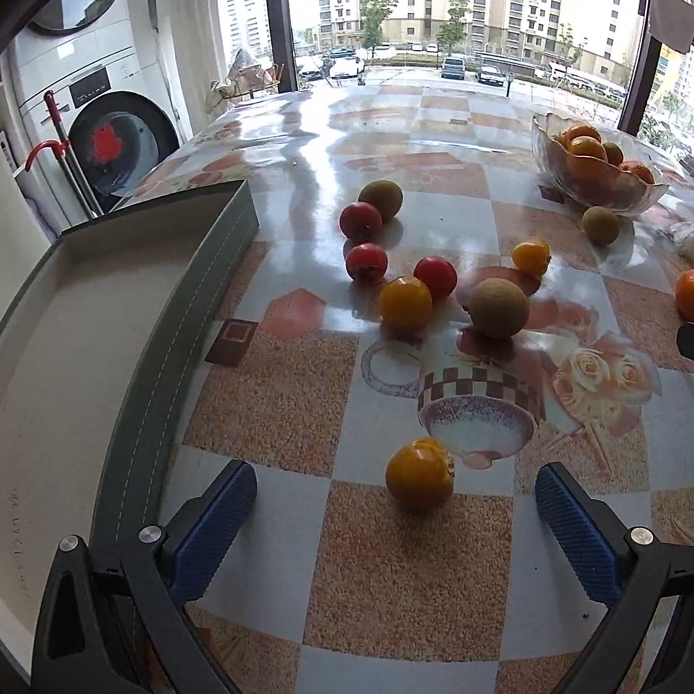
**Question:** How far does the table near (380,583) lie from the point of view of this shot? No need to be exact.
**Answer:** Approximately 9 centimeters.

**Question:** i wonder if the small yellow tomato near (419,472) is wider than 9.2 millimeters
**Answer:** Yes.

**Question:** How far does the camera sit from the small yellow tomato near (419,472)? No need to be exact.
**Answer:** Approximately 9 centimeters.

